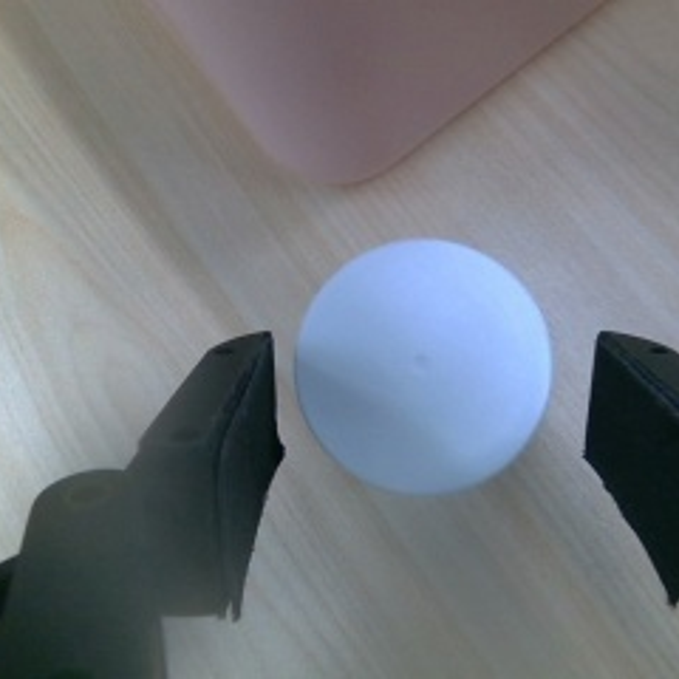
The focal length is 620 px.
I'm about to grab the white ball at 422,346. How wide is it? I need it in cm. about 4.0 centimeters
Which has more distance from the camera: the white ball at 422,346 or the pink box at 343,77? the pink box
